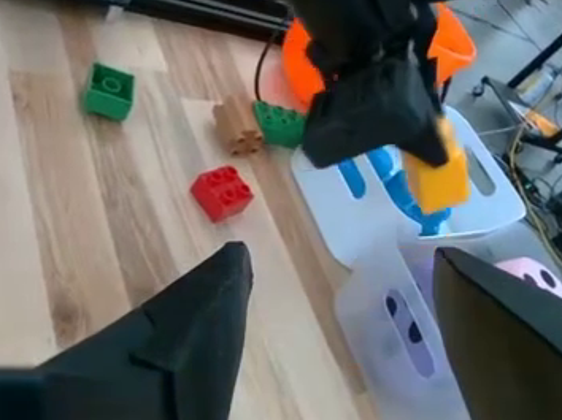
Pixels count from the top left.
The sideways correction needed to align the end effector with the single-stud yellow block is 5.6 centimeters right.
The forward offset of the single-stud yellow block from the gripper's fingertips along the gripper's pointing direction is 12.4 centimeters.
